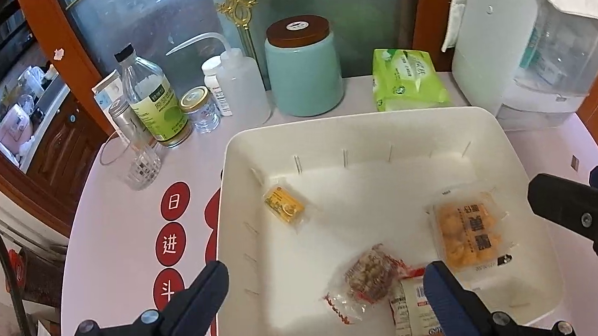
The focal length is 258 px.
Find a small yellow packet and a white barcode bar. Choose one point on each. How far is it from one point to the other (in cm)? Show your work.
Small yellow packet: at (284, 205), depth ≈ 29.2 cm
White barcode bar: at (412, 313), depth ≈ 22.5 cm
Gap across the image ≈ 17.0 cm
Depth gap = 29.2 − 22.5 = 6.7 cm
Distance = √(gap across the image² + depth gap²) = √(17.0² + 6.7²) = 18.3 cm
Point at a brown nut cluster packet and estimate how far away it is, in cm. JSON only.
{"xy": [368, 274], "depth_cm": 24.0}
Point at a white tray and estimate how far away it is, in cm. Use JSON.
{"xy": [408, 128], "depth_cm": 28.3}
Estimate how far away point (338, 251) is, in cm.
28.1
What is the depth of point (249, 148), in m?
0.283
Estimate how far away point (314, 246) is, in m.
0.287
